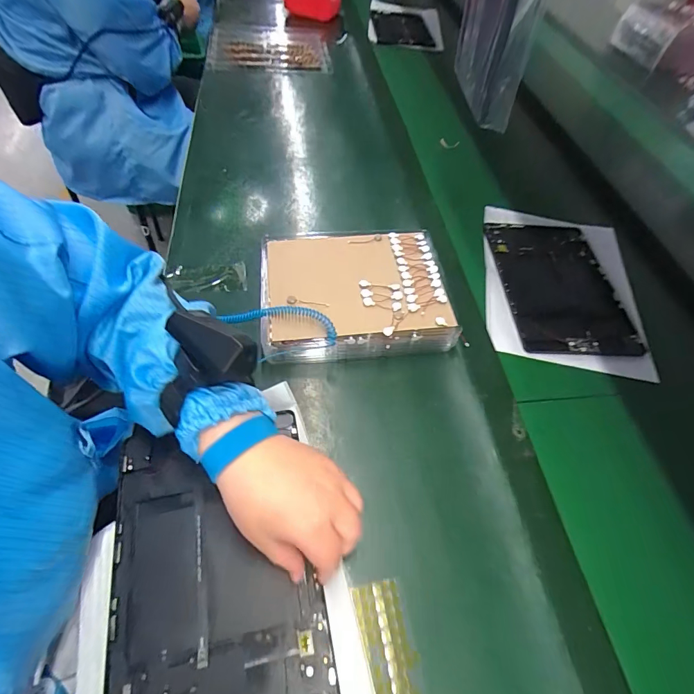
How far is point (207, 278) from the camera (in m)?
0.496
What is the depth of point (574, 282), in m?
0.527
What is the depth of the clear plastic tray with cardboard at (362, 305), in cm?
47.1
